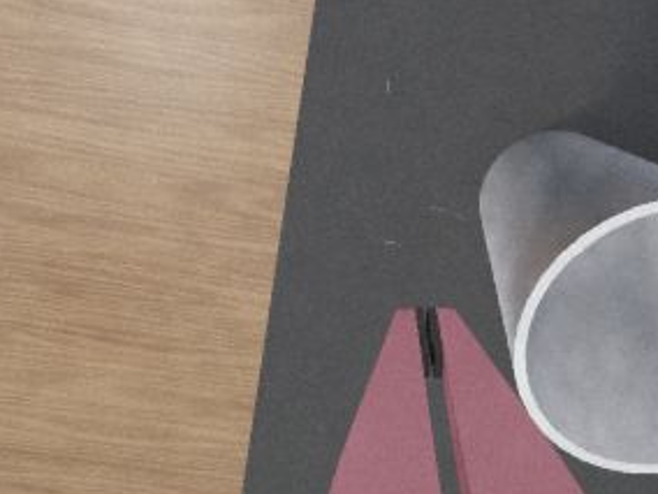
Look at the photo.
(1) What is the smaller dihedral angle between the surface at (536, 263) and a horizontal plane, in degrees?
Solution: Around 84°.
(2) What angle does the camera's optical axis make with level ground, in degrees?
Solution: Around 65°.
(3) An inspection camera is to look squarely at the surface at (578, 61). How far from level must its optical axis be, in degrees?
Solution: Around 90°.
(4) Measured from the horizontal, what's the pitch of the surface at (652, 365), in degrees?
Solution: Around 83°.
